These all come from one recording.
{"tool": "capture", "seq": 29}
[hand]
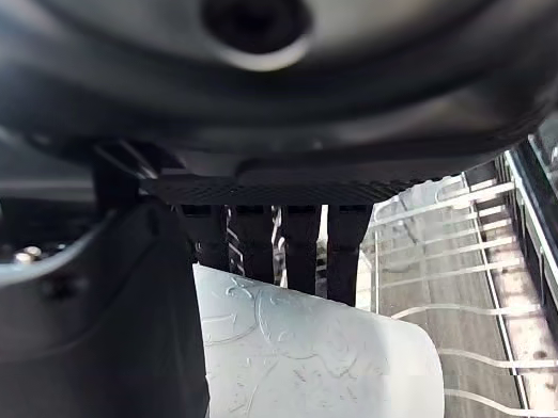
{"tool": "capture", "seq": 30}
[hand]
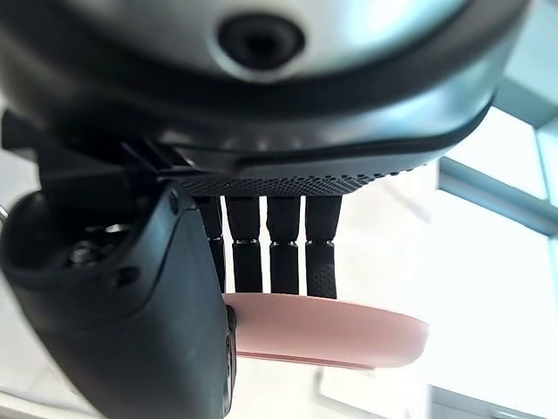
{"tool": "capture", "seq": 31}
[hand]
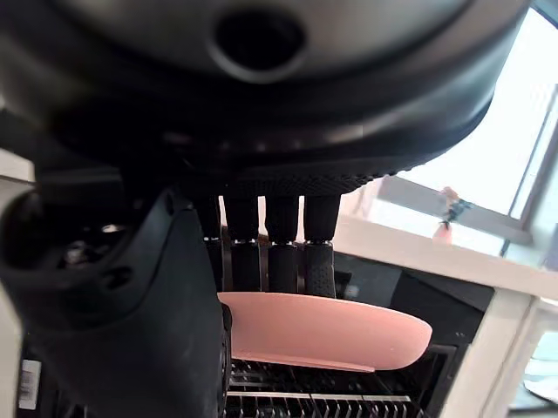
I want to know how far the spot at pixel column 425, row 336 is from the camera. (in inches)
Approximately 4.5 in.
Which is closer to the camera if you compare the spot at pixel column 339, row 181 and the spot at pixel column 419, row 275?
The spot at pixel column 339, row 181.
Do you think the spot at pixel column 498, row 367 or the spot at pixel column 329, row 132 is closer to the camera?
The spot at pixel column 329, row 132.
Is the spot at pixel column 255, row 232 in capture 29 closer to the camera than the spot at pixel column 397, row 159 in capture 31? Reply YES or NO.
NO.
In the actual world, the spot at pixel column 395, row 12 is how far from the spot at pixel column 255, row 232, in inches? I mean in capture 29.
Approximately 3.4 in.
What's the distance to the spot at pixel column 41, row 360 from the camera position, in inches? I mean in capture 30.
Approximately 22.3 in.
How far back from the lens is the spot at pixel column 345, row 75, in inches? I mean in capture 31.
Approximately 1.9 in.
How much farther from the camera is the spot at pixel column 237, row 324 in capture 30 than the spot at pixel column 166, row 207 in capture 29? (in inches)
1.3 in.
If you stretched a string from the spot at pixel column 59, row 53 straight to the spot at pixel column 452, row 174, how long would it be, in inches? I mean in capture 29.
Approximately 2.9 in.
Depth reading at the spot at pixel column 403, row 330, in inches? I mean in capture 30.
Approximately 4.3 in.
